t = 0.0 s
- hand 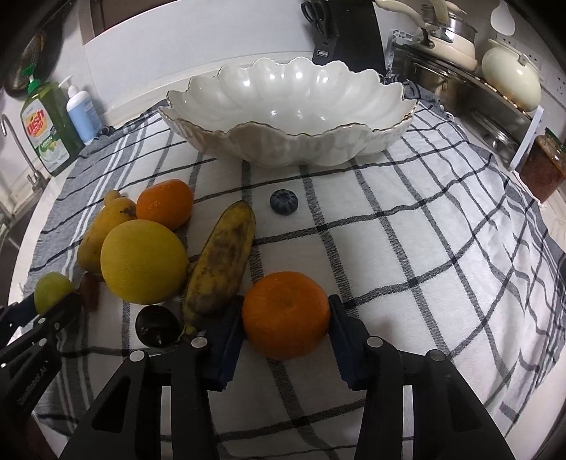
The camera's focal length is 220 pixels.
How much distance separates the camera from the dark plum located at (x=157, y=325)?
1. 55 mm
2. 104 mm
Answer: 2. 104 mm
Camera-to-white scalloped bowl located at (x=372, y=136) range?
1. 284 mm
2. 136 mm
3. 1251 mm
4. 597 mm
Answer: 2. 136 mm
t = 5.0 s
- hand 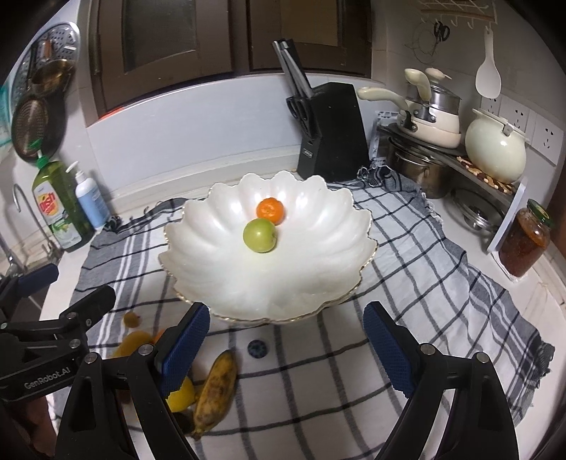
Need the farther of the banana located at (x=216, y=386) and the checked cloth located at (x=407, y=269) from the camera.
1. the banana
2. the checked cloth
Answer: 2. the checked cloth
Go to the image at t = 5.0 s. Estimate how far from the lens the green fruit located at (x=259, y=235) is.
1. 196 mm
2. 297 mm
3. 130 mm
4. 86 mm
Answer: 2. 297 mm
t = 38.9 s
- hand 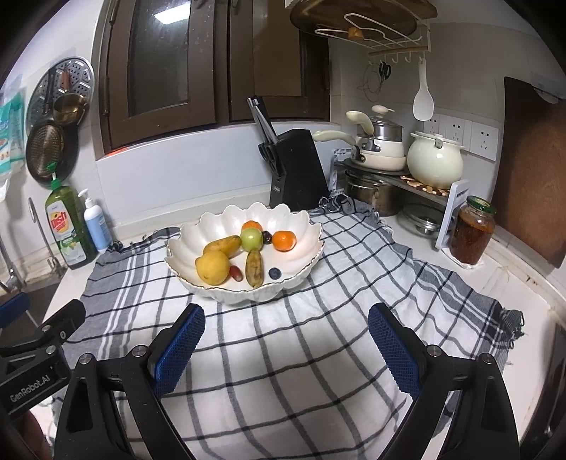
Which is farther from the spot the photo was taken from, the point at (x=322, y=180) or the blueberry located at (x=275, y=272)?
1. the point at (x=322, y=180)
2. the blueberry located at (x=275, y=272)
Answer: 1. the point at (x=322, y=180)
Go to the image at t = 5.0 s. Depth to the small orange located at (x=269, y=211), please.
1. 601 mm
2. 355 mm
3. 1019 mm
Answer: 2. 355 mm
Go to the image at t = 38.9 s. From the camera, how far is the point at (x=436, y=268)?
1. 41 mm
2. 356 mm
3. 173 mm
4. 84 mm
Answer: 2. 356 mm
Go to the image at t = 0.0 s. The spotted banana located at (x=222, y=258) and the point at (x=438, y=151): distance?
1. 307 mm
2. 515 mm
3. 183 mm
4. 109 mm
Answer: 1. 307 mm
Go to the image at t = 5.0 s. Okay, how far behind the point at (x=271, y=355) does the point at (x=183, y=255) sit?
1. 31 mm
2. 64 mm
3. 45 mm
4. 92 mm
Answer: 2. 64 mm
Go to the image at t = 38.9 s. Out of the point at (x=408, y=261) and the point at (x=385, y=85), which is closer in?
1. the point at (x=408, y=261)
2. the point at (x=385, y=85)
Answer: 1. the point at (x=408, y=261)
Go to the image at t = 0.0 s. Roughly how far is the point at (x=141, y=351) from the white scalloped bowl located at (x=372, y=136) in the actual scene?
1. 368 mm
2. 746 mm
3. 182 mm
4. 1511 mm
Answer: 3. 182 mm
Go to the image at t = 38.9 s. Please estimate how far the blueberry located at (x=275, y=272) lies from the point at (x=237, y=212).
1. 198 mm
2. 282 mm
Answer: 1. 198 mm
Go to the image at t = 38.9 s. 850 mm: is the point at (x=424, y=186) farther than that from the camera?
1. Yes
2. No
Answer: 2. No
